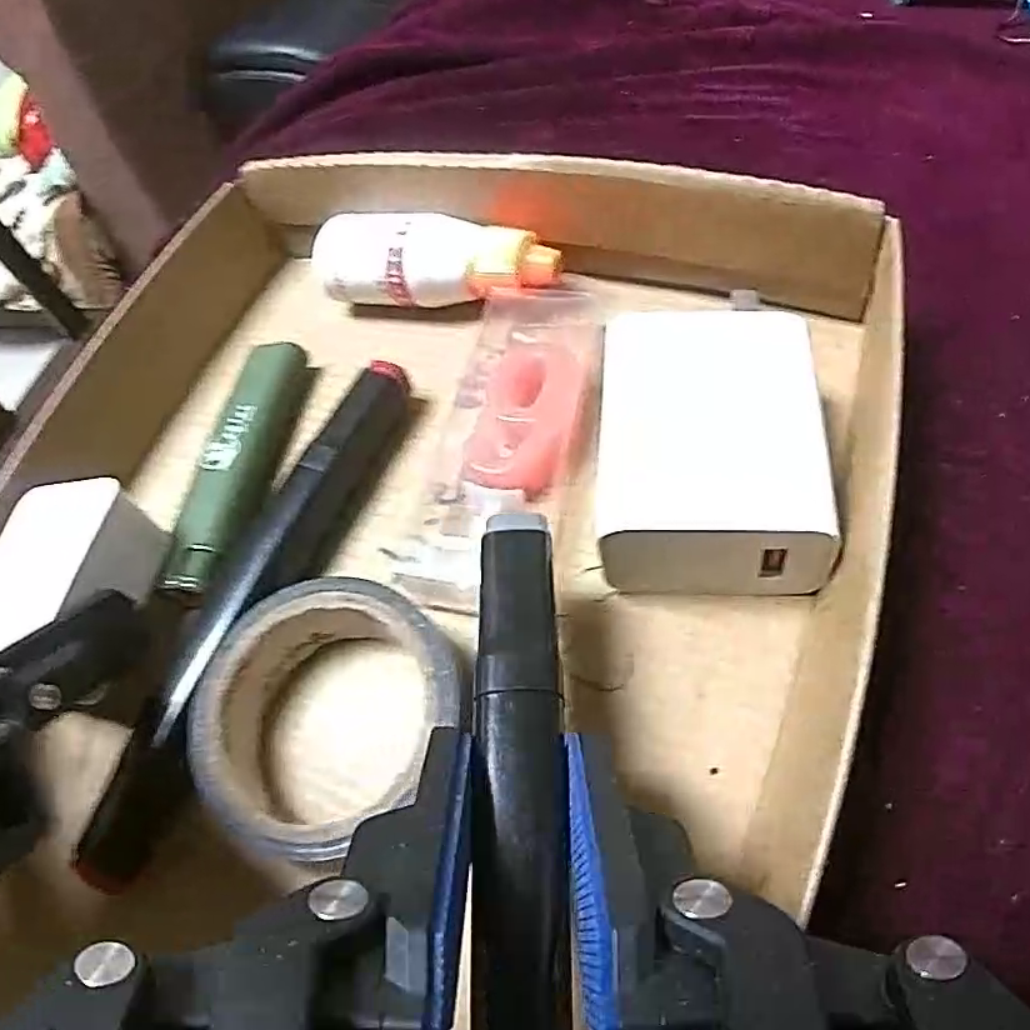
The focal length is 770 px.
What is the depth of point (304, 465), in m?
0.181
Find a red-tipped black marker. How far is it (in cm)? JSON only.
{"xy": [291, 543], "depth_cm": 17.2}
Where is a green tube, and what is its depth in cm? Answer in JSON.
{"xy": [240, 465], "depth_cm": 18.8}
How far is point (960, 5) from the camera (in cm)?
26.0
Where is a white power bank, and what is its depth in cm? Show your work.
Location: (718, 471)
Edges: (596, 452), (829, 452)
Apparent size = 829 − 596 = 233 px
Actual size ≈ 4.6 cm
Depth = focal length × actual size ÷ apparent size = 770 × 4.6 ÷ 233 = 15.2 cm
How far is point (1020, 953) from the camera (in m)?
0.109
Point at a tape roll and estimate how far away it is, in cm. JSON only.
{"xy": [316, 723], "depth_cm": 16.2}
